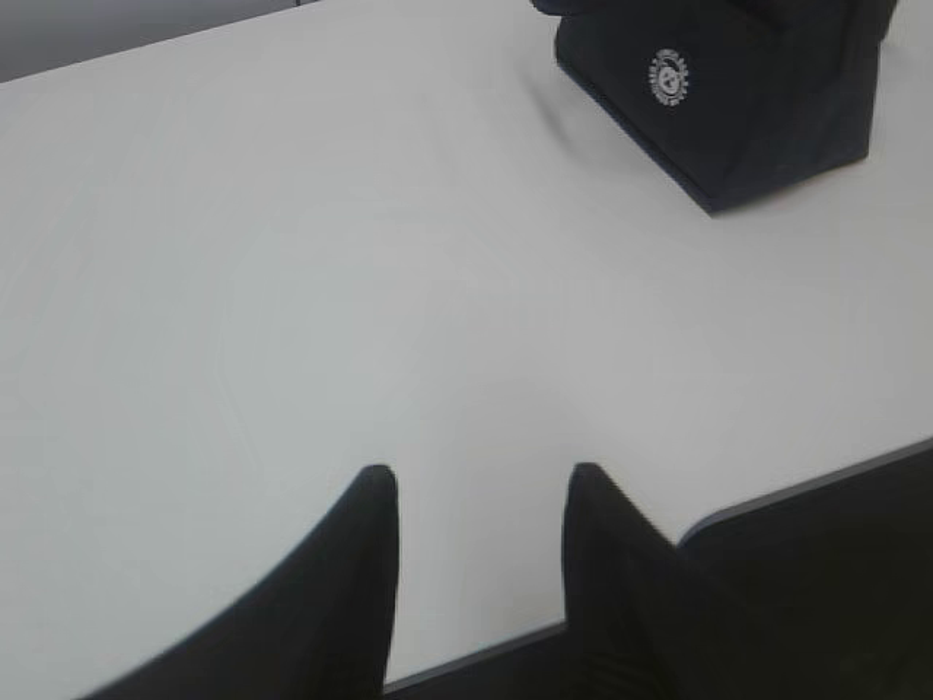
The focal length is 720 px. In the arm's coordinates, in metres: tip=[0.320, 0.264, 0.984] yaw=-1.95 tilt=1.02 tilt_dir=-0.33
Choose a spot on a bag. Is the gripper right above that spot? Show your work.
Bag: at (747, 95)
Going straight down, the gripper lands: below the picture
Gap right in the picture ~ 0.142 m
Gap up in the picture ~ 0.302 m
Picture right, in the arm's axes = (cos(yaw), sin(yaw)) = (cos(-1.95), sin(-1.95)) = (-0.370, -0.929)
Picture up, in the arm's axes = (-sin(yaw), cos(yaw)) = (0.929, -0.370)
Move = gap right * picture right + gap up * picture up = 0.142 * (-0.370, -0.929) + 0.302 * (0.929, -0.370) = (0.228, -0.244) m
Target = tip + move = (0.320, 0.264) + (0.228, -0.244) = (0.548, 0.020) m
Distance to move = sqrt(0.228**2 + (-0.244)**2) = 0.334 m
Lined up (within 0.02 m)? 0.334 >= 0.02, so no
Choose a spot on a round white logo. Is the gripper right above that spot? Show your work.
Round white logo: at (668, 73)
Going straight down, the gripper lands: below the picture
Gap right in the picture ~ 0.112 m
Gap up in the picture ~ 0.360 m
Picture right, in the arm's axes = (cos(yaw), sin(yaw)) = (cos(-1.95), sin(-1.95)) = (-0.370, -0.929)
Picture up, in the arm's axes = (-sin(yaw), cos(yaw)) = (0.929, -0.370)
Move = gap right * picture right + gap up * picture up = 0.112 * (-0.370, -0.929) + 0.360 * (0.929, -0.370) = (0.293, -0.237) m
Target = tip + move = (0.320, 0.264) + (0.293, -0.237) = (0.613, 0.027) m
Distance to move = sqrt(0.293**2 + (-0.237)**2) = 0.377 m
Lined up (within 0.02 m)? 0.377 >= 0.02, so no
